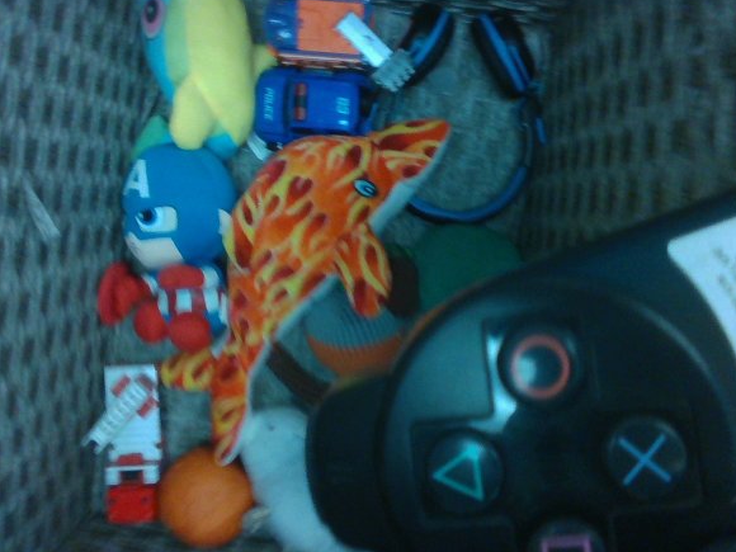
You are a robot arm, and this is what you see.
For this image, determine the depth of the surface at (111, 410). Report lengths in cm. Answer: 59.3 cm.
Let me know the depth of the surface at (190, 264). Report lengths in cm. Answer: 57.3 cm.
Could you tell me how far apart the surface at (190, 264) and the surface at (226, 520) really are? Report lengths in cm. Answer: 19.5 cm.
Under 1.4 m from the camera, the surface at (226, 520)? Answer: Yes.
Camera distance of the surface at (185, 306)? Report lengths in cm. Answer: 57.2 cm.
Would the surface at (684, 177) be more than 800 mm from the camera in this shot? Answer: No.
